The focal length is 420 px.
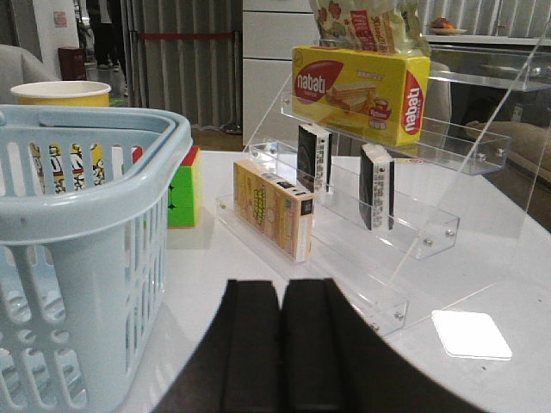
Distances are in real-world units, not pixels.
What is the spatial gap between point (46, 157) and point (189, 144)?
0.148 m

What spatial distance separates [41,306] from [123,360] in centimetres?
7.6

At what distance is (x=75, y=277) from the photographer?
0.769 feet

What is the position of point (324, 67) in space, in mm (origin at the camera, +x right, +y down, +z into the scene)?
(63, -158, 523)

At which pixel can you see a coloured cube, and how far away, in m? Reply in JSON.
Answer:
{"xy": [182, 189], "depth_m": 0.557}

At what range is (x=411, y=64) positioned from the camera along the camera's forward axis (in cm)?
42.4

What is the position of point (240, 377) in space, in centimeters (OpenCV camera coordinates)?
(-0.6, 3.3, 7.8)

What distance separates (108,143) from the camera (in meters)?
0.397

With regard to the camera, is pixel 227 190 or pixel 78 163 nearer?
pixel 78 163

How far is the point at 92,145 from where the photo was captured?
1.311ft

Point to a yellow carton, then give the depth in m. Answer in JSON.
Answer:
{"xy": [271, 206], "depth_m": 0.514}

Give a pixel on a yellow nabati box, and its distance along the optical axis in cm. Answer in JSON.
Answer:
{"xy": [357, 89], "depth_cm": 48.2}

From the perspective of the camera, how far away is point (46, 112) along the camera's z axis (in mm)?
393

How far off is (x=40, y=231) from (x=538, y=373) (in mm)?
388

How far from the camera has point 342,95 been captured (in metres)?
0.504

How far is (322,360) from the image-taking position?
85 mm

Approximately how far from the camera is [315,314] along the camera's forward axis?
10.0cm

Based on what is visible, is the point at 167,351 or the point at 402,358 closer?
the point at 402,358

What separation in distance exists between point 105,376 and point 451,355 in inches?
11.13

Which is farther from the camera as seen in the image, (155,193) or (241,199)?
(241,199)
